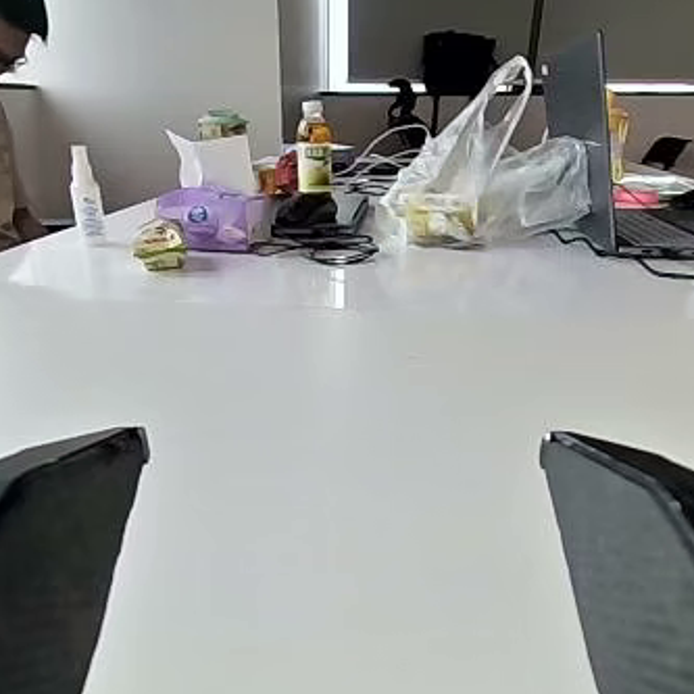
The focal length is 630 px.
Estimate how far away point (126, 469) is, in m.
0.095
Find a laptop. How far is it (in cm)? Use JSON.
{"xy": [676, 234], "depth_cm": 84.7}
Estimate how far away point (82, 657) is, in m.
0.079
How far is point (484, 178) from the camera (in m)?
0.804
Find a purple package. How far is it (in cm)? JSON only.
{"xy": [221, 219], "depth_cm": 76.7}
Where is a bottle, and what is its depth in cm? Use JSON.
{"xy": [313, 134], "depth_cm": 103.0}
